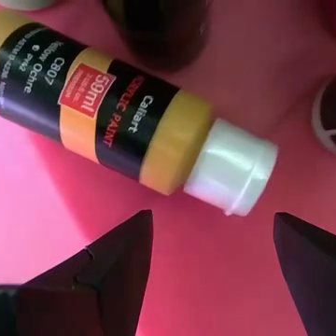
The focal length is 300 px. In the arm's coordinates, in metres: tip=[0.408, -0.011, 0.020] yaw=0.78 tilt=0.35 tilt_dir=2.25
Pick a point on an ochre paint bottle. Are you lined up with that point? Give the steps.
Ochre paint bottle: at (109, 121)
Where the gripper would land: (212, 219)
Error right in the picture ~ -0.032 m
Error up in the picture ~ 0.032 m
Picture right, in the arm's axes = (cos(yaw), sin(yaw)) = (cos(0.78), sin(0.78)) = (0.711, 0.703)
Picture up, in the arm's axes = (-sin(yaw), cos(yaw)) = (-0.703, 0.711)
Move = error right * picture right + error up * picture up = -0.032 * (0.711, 0.703) + 0.032 * (-0.703, 0.711) = (-0.045, 0.000) m
Target = tip + move = (0.408, -0.011) + (-0.045, 0.000) = (0.363, -0.011) m
Length of the move = sqrt((-0.045)**2 + 0.000**2) = 0.045 m
Lined up (within 0.02 m)? 0.045 >= 0.02, so no
